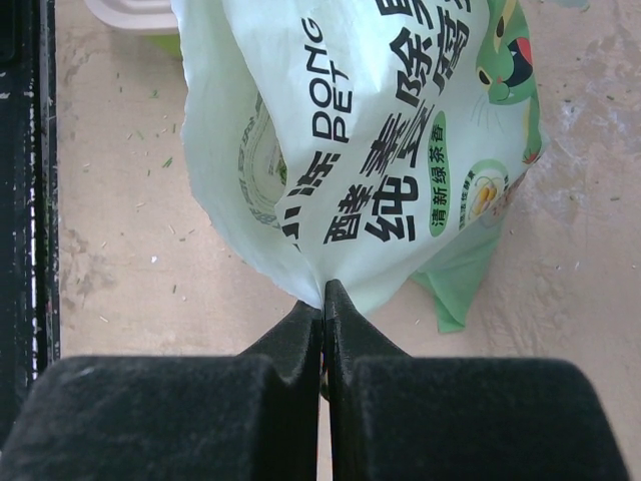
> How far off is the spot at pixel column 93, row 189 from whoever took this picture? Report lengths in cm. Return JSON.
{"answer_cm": 37.3}
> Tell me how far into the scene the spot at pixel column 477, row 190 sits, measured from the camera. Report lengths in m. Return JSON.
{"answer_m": 0.162}
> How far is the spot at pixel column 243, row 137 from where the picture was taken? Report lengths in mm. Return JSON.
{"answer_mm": 111}
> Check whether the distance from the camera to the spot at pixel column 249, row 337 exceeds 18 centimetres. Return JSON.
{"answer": true}
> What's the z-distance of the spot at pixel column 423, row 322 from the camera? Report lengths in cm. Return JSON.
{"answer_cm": 29.8}
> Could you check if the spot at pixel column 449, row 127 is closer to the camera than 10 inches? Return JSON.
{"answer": true}
